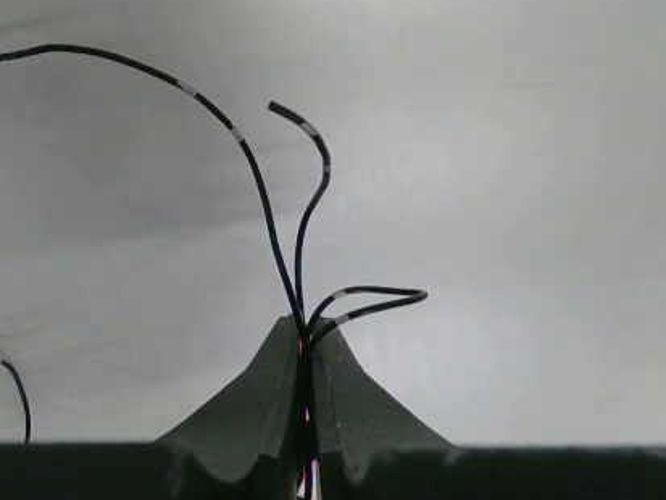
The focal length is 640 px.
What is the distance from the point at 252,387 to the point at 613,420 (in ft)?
0.64

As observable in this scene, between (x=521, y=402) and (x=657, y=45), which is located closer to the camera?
(x=657, y=45)

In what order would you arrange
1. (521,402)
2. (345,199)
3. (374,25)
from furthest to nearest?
(521,402) > (345,199) > (374,25)

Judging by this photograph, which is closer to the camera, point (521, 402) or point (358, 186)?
point (358, 186)

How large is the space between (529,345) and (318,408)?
0.479 ft

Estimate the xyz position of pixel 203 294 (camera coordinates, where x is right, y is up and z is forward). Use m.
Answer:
(-0.040, -0.014, 0.187)

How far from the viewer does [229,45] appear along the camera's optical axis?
0.510 ft

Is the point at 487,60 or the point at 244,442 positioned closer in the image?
the point at 244,442

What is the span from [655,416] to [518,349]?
7.4 cm

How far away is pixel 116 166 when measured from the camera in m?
0.16

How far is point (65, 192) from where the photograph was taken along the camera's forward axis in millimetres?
165

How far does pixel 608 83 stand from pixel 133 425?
180 mm

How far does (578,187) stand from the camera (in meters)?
0.19

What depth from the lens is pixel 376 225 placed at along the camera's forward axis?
186mm

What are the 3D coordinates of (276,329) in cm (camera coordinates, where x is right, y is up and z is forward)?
(-1.3, -1.7, 13.2)

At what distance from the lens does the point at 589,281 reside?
0.689 feet

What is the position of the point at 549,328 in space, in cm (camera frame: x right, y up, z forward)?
(7.2, -2.7, 21.7)

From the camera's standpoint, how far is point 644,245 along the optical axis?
20.7cm

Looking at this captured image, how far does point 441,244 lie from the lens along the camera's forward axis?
193 millimetres

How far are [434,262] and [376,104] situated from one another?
0.177 feet

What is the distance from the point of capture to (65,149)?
0.523ft

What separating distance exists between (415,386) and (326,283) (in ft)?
0.18

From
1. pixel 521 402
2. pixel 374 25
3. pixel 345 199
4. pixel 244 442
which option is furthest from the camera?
pixel 521 402
